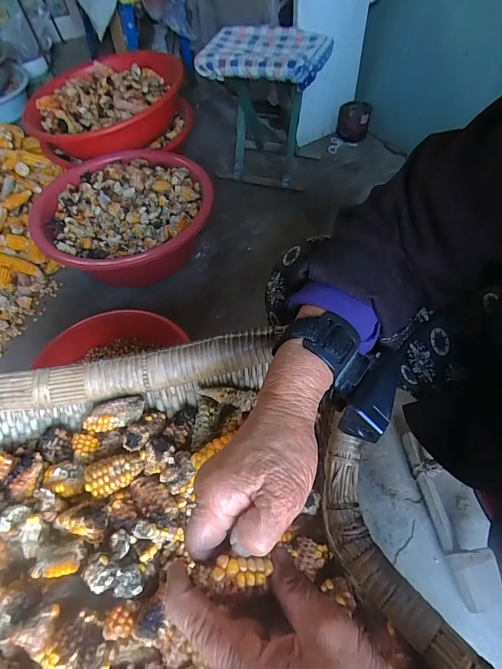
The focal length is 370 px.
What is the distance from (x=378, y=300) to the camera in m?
0.261

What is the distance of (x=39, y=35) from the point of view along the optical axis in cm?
165.9

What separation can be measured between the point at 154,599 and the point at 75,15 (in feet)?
9.012

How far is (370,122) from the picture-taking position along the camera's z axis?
4.206 feet

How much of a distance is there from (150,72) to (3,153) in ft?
1.875

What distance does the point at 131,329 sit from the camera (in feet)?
2.703

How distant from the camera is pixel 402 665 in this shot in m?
0.245

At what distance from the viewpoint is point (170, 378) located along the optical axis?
14.68 inches

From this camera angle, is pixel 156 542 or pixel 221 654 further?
pixel 156 542

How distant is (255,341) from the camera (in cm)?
36.2

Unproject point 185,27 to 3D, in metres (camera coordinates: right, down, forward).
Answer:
(-0.275, -1.277, 1.521)

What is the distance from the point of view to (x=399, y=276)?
0.280 meters

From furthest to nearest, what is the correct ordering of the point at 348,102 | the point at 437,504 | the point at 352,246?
the point at 348,102 > the point at 437,504 > the point at 352,246

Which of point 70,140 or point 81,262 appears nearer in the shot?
point 81,262

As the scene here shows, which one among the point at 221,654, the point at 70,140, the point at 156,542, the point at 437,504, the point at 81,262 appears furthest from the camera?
the point at 70,140

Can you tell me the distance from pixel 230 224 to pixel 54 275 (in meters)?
0.513

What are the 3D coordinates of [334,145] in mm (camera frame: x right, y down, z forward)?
(299, -676, 1304)

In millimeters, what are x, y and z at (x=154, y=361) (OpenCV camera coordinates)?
(-97, 28, 369)

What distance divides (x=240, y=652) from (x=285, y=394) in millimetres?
128

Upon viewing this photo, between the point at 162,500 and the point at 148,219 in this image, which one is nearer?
the point at 162,500

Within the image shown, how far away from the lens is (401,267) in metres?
0.283

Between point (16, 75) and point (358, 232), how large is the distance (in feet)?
6.661

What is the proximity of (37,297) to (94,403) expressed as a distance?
0.725 m
